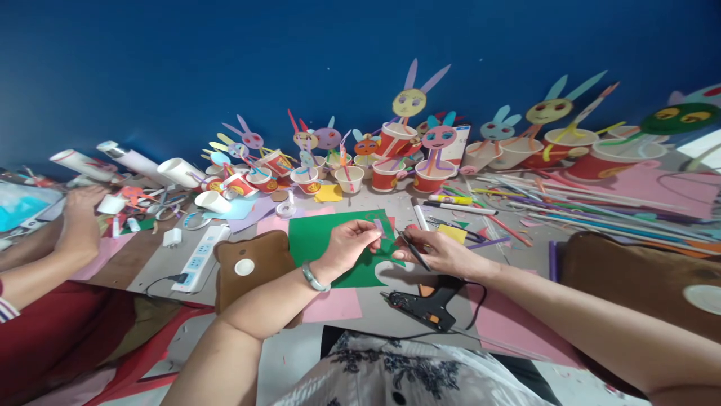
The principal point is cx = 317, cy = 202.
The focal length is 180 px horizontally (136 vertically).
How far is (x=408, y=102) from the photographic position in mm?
324

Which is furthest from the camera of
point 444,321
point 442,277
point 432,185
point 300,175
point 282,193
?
point 282,193

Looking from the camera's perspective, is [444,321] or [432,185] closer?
[444,321]

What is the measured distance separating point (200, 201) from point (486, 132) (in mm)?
693

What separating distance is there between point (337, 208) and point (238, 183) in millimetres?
290

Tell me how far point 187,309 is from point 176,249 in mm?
440

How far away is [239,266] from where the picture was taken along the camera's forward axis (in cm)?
34.6

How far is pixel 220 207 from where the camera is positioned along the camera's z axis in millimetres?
526

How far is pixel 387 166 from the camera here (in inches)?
16.82

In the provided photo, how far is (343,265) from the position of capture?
0.28m

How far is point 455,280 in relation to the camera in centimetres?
29.9

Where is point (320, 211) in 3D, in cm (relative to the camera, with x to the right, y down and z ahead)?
(0.8, 3.1, 45.2)

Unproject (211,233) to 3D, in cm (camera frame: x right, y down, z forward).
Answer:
(-27.4, 10.6, 46.4)

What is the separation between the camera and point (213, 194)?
49.5 centimetres

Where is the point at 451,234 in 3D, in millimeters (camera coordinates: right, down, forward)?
(261, 82, 349)

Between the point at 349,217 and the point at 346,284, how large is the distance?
0.18 meters

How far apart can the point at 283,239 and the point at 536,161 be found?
0.61 meters

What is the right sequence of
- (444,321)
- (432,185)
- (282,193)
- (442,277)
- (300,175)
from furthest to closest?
(282,193) > (300,175) > (432,185) > (442,277) > (444,321)

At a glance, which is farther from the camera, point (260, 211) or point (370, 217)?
point (260, 211)

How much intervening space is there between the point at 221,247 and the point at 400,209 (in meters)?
0.42

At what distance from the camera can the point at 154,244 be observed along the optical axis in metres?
0.53

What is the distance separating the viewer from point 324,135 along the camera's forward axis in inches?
16.01

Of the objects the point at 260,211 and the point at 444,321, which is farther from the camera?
the point at 260,211
